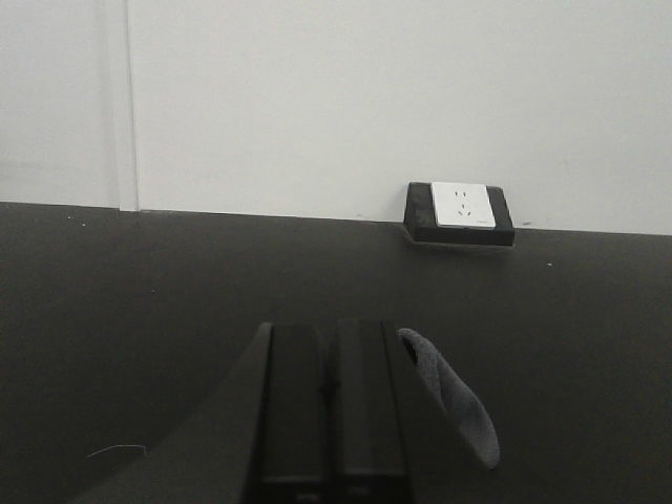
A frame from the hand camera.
### checking depth order, the point at [72, 299] or the black rectangular box @ [422, 215] nearer the camera?
Looks like the point at [72, 299].

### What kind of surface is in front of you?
It's a dark, mostly bare tabletop that meets a plain white wall at the back.

### Checking: how far is the smooth black tabletop @ [158, 306] from the point at [515, 281]?
The distance is about 42.4cm.

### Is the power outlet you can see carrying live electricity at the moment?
I can't tell from a photo whether the outlet is live.

### Straight-line distance, the black rectangular box @ [422, 215] to the plain white wall @ [336, 95]?
approx 22.1cm

### How far into the scene is the smooth black tabletop @ [158, 306], counting from the camera?
52.4cm or so.

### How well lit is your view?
Rather dim, with dark shadows in the foreground.

